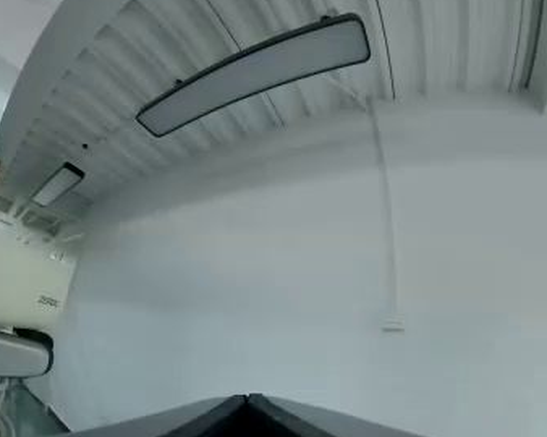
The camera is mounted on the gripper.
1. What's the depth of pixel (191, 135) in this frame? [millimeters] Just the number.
1756
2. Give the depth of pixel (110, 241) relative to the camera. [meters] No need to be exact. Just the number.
1.92
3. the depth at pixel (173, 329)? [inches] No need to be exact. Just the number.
45
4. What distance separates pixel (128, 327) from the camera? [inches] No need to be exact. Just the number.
51
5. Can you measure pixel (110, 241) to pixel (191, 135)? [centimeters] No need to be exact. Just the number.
117
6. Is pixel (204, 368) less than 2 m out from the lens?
Yes.
